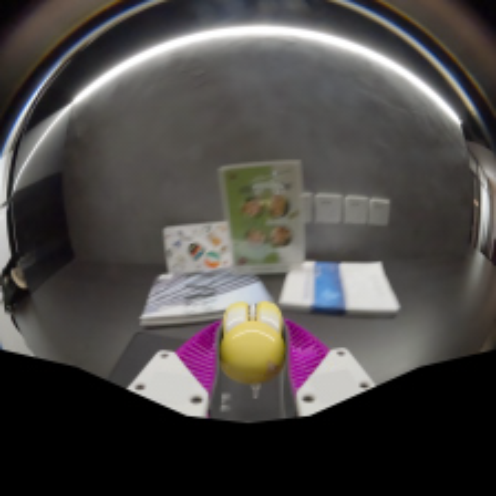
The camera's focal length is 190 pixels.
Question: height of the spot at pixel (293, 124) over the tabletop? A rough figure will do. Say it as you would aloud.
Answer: four hundred fifty-five millimetres

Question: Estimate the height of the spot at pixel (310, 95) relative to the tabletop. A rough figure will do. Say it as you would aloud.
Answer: five hundred seventy-three millimetres

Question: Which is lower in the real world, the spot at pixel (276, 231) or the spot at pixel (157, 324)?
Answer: the spot at pixel (157, 324)

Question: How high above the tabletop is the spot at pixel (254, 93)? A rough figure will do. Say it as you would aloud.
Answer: five hundred seventy millimetres

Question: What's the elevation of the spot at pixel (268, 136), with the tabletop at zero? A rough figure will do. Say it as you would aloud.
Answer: four hundred thirteen millimetres

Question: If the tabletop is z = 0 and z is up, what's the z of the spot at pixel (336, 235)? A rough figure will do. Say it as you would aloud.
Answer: one hundred three millimetres

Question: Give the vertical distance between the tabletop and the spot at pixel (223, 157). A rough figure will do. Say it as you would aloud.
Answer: three hundred fifty-one millimetres

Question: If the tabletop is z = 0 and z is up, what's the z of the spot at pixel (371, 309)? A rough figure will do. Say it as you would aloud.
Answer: twenty millimetres

